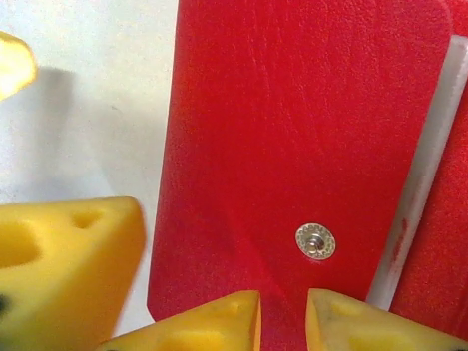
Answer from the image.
Discarding the one that sits lower in the picture, which of the metal snap stud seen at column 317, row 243 or the red wallet is kept? Answer: the red wallet
In the picture, is moving to the metal snap stud from the centre a move towards or away from the right edge? Answer: towards
Splitting the photo down the middle, which half would be wrong to throw away if the metal snap stud is needed, right or left? Answer: right
